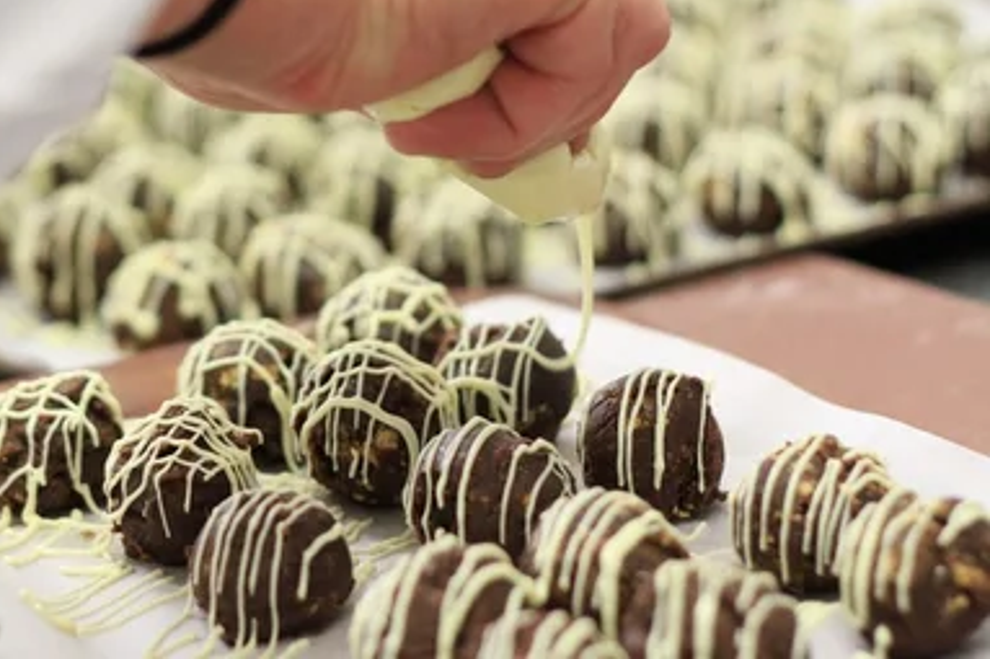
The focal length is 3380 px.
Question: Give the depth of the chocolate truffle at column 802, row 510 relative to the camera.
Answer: 74.5 cm

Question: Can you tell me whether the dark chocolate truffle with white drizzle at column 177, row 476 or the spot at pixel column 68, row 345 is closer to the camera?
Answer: the dark chocolate truffle with white drizzle at column 177, row 476

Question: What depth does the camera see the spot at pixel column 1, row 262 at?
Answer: 102.8 cm

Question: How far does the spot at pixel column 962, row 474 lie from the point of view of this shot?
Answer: 78.9 cm

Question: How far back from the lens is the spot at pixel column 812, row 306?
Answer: 92.9 cm

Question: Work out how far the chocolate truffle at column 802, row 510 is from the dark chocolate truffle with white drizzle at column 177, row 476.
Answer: 14.2 cm

